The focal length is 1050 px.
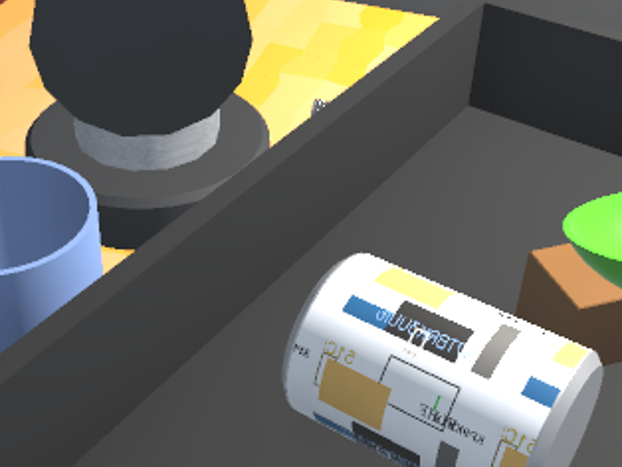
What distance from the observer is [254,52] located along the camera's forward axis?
0.743 meters

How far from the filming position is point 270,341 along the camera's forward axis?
505 mm

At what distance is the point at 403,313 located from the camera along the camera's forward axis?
16.37 inches

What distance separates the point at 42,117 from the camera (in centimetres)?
59.6

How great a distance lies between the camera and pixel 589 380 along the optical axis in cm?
40.3
